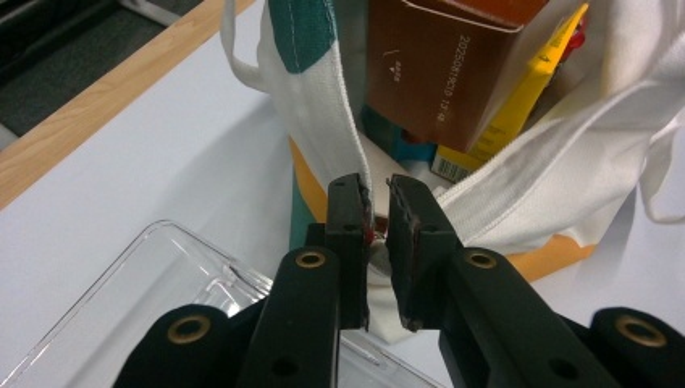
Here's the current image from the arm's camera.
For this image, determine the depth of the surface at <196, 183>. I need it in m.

0.270

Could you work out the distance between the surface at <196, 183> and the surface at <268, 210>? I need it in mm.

66

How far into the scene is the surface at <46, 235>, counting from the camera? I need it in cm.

25.5

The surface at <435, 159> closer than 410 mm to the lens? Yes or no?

Yes

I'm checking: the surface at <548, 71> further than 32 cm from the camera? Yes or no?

No

